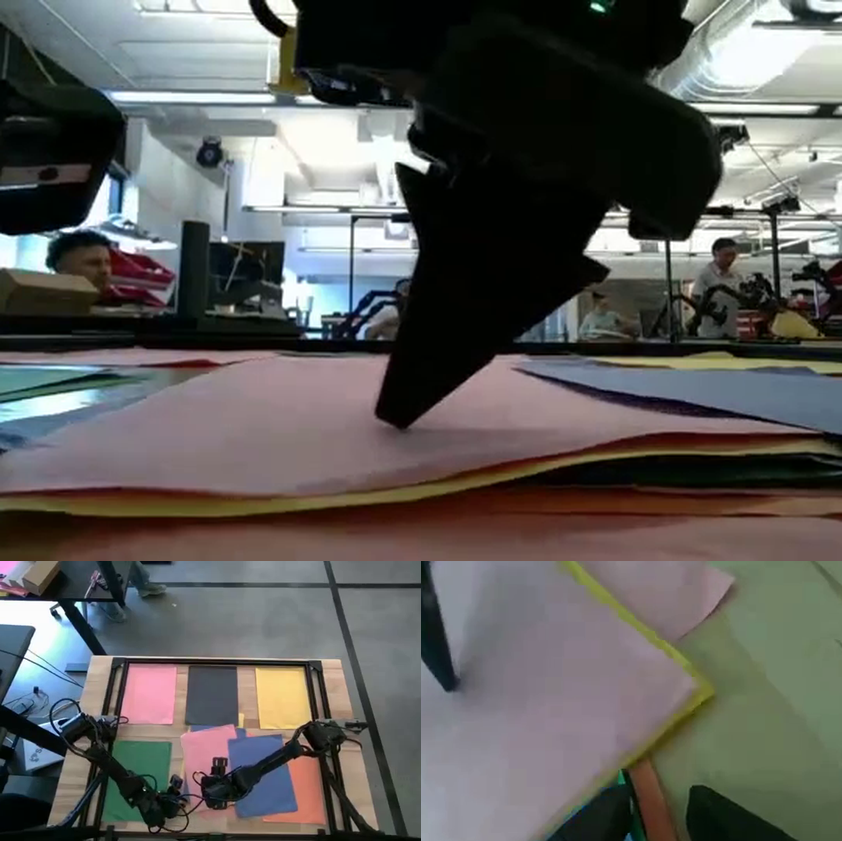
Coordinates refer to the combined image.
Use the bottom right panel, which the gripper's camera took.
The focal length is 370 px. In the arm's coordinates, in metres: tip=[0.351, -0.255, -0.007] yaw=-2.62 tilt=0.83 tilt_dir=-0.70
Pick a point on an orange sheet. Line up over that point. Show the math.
Orange sheet: pixel (655, 833)
Where the gripper would land: (656, 804)
Offset right in the picture ≈ -0.001 m
Offset up in the picture ≈ -0.008 m
Picture right, in the arm's axes = (cos(yaw), sin(yaw)) = (cos(-2.62), sin(-2.62)) = (-0.867, -0.498)
Picture up, in the arm's axes = (-sin(yaw), cos(yaw)) = (0.498, -0.867)
Move = offset right * picture right + offset up * picture up = -0.001 * (-0.867, -0.498) + (-0.008) * (0.498, -0.867) = (-0.003, 0.007) m
New position = tip + move = (0.351, -0.255) + (-0.003, 0.007) = (0.348, -0.248) m
Length of the move = sqrt((-0.003)^2 + 0.007^2) = 0.008 m
Lined up before the move (within 0.02 m)? 0.008 < 0.02, so yes
